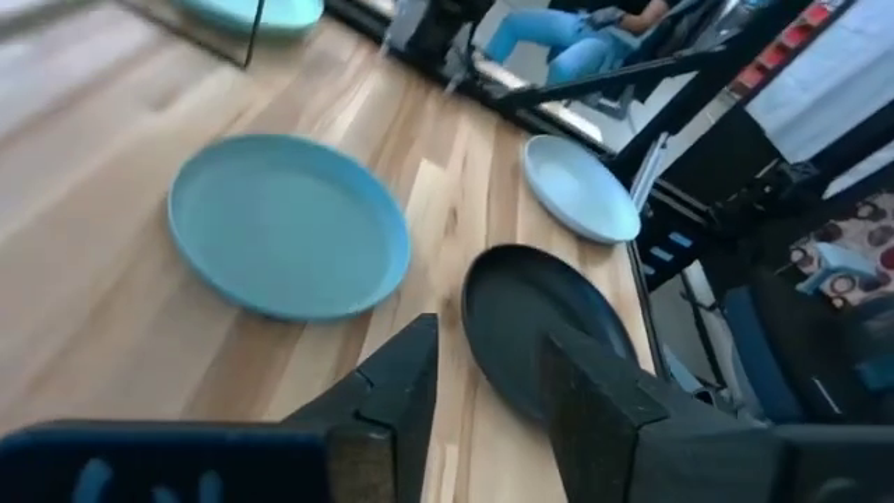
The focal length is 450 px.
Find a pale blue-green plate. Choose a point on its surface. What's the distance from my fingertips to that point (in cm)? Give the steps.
Where the fingertips would meet: pixel (492, 335), depth ≈ 11.0 cm
Pale blue-green plate: pixel (287, 221), depth ≈ 37.4 cm
Ahead = object depth - fingertip depth = 37.4 - 11.0 = 26.4 cm
Right of the fingertips ≈ -14.5 cm
Down from the fingertips ≈ -4.7 cm
Straight-line distance = √(ahead² + right² + down²) = √(26.4² + (-14.5)² + (-4.7)²) = 30.5 cm
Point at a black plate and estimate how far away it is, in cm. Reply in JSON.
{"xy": [528, 295], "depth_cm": 46.1}
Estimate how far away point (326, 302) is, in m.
0.34
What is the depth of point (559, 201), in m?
0.62
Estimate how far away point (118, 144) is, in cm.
34.1
